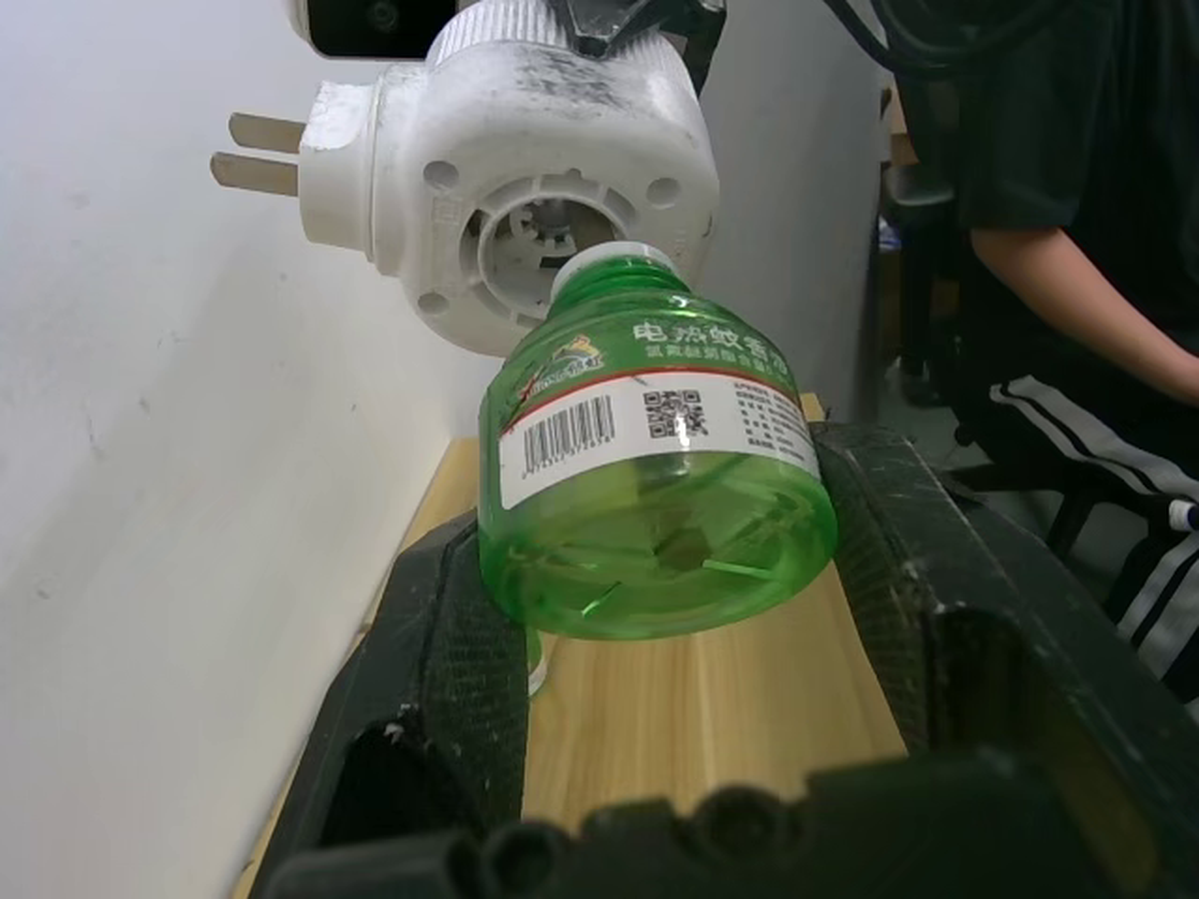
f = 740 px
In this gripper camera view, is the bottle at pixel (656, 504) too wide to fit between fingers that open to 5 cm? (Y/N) N
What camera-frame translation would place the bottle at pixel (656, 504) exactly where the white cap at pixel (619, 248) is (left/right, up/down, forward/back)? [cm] Left by 0.3 cm; up by 3.4 cm; forward by 3.1 cm
